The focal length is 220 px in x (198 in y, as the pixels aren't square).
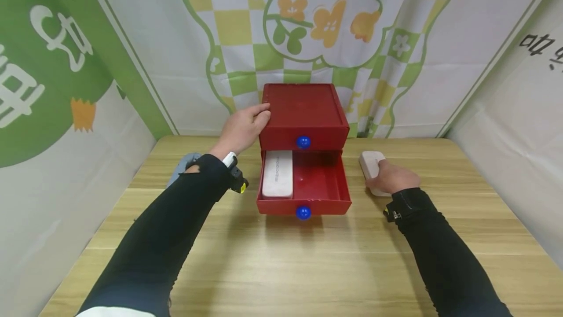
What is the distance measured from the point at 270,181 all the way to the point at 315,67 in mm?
343

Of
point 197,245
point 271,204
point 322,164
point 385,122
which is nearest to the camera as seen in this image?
point 271,204

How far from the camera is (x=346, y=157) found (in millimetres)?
674

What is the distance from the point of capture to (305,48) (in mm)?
510

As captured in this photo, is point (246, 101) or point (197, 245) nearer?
point (197, 245)

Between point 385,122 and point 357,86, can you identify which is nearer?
point 357,86

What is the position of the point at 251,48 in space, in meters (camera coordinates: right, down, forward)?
(-0.086, -0.285, 0.505)

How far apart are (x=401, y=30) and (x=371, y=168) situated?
14.99 inches

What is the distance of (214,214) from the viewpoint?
52.5 cm

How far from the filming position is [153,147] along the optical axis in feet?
2.284

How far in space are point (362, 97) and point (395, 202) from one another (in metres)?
0.367

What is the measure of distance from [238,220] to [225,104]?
35.1 centimetres

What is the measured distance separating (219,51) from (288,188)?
1.244 ft

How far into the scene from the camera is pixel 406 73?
561 millimetres

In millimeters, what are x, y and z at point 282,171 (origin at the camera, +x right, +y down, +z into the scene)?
(-14, 34, 491)

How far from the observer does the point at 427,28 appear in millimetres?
484

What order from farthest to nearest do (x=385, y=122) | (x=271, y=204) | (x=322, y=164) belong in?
(x=385, y=122) > (x=322, y=164) > (x=271, y=204)

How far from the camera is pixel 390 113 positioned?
0.656 meters

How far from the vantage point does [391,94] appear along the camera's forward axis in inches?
23.88

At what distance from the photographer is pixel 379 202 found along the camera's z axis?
560mm

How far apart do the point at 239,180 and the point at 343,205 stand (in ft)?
0.685

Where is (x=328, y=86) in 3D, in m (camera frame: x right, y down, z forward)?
(0.102, -0.203, 0.557)
